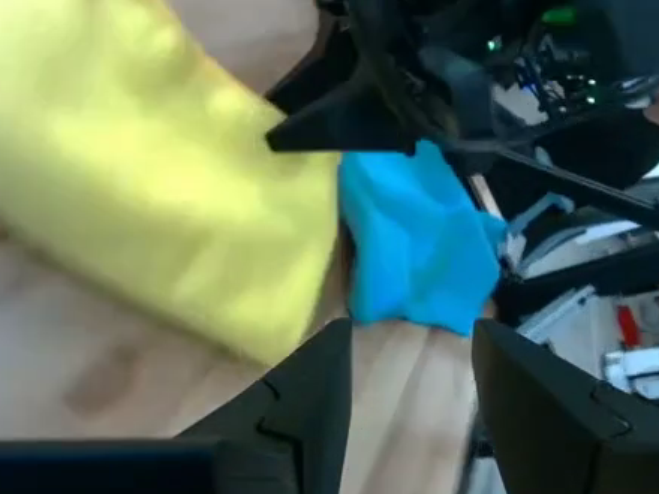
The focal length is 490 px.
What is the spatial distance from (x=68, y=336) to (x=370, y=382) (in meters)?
0.194

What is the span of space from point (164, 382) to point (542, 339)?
0.419 meters

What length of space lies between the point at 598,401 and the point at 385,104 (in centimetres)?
17.4

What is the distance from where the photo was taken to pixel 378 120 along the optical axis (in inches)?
8.88

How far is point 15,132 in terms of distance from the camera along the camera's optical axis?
0.182 meters

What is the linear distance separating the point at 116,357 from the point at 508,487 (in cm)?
16.8

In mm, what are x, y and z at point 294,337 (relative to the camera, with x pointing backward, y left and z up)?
(-259, 18, -48)

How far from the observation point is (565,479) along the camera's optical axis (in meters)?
0.063

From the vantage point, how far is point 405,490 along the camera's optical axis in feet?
1.042

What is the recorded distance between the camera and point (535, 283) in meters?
0.531

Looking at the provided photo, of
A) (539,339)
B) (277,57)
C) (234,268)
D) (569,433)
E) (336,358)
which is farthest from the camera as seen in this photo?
(539,339)

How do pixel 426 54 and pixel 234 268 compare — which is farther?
pixel 234 268

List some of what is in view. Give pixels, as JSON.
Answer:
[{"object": "yellow towel", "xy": [117, 163]}]

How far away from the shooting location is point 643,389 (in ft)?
14.276

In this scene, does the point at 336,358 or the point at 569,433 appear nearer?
the point at 569,433

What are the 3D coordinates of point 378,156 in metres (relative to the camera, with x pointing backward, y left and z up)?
(-0.409, -0.042, 0.076)

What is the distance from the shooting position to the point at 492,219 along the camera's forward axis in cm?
47.5

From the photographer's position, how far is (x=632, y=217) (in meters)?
0.453
